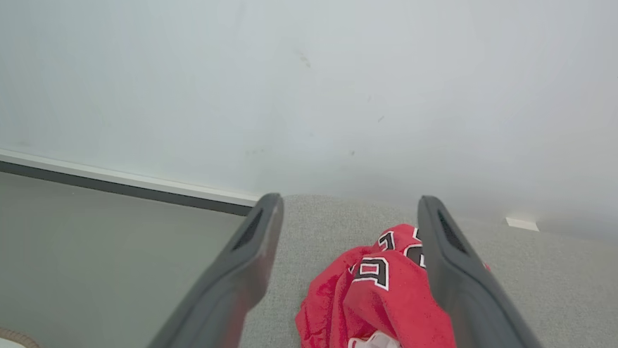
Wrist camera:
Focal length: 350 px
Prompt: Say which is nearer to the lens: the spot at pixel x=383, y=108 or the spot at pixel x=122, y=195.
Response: Of the spot at pixel x=383, y=108 and the spot at pixel x=122, y=195, the shallower in depth is the spot at pixel x=383, y=108.

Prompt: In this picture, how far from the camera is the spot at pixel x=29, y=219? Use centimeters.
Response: In camera coordinates, the spot at pixel x=29, y=219 has a depth of 80.2 cm.

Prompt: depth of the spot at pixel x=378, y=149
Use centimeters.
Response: Relative to the camera, the spot at pixel x=378, y=149 sits at a depth of 63.7 cm.

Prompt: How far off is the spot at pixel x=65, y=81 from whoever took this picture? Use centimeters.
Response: The spot at pixel x=65, y=81 has a depth from the camera of 69.5 cm.

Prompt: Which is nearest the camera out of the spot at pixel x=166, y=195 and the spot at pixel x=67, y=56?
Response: When the spot at pixel x=166, y=195 and the spot at pixel x=67, y=56 are compared by distance to the camera, the closer is the spot at pixel x=67, y=56.

